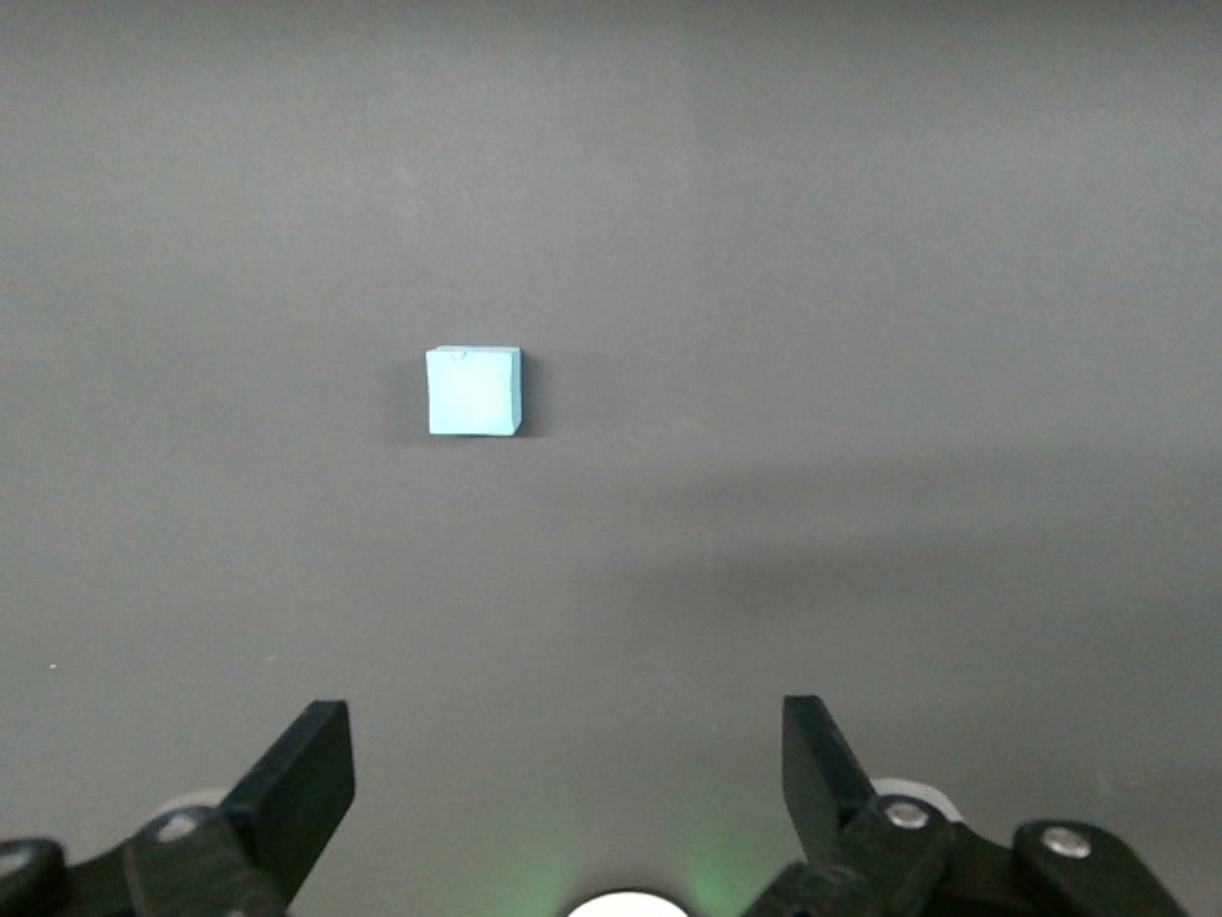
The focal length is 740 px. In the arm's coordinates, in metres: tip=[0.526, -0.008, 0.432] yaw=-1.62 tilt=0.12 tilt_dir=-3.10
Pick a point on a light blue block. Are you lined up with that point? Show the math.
Light blue block: at (472, 381)
Where the gripper would land: (597, 433)
Error right in the picture ≈ -0.087 m
Error up in the picture ≈ 0.050 m
Picture right, in the arm's axes = (cos(yaw), sin(yaw)) = (cos(-1.62), sin(-1.62)) = (-0.049, -0.999)
Picture up, in the arm's axes = (-sin(yaw), cos(yaw)) = (0.999, -0.049)
Move = error right × picture right + error up × picture up = -0.087 × (-0.049, -0.999) + 0.050 × (0.999, -0.049) = (0.054, 0.084) m
Target = tip + move = (0.526, -0.008) + (0.054, 0.084) = (0.580, 0.076) m
Distance to move = √(0.054² + 0.084²) = 0.100 m
Lined up (within 0.02 m)? 0.100 ≥ 0.02, so no
